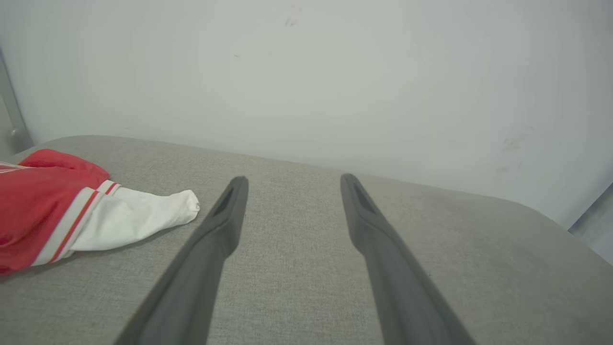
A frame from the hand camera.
the depth at the spot at pixel x=542, y=68? No need to be exact. -> 0.59 m or so.
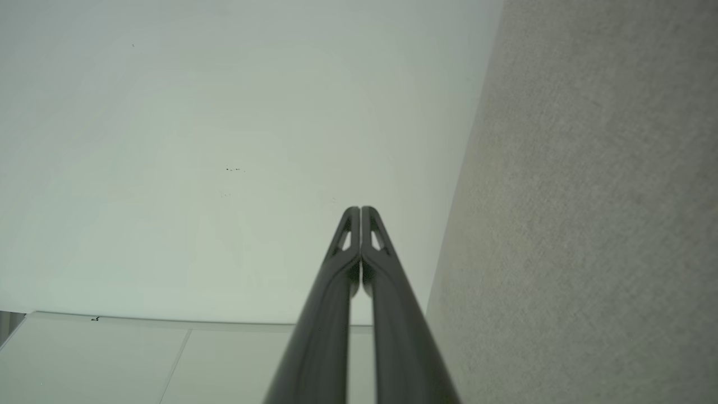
the depth at the spot at pixel x=236, y=299? No need to be exact. -> 0.95 m or so.
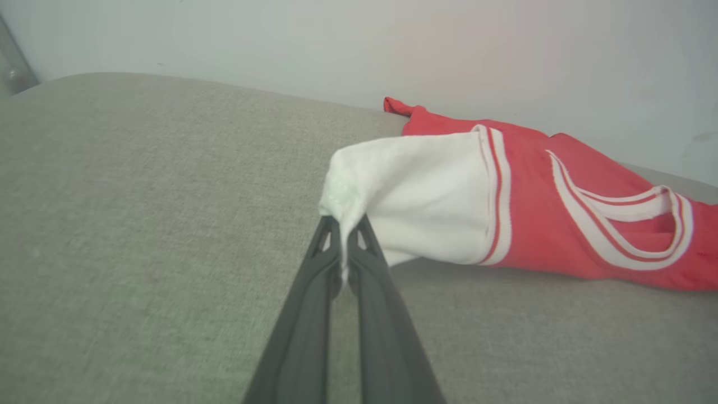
the depth at the spot at pixel x=346, y=32? No need to be exact. -> 0.44 m or so.
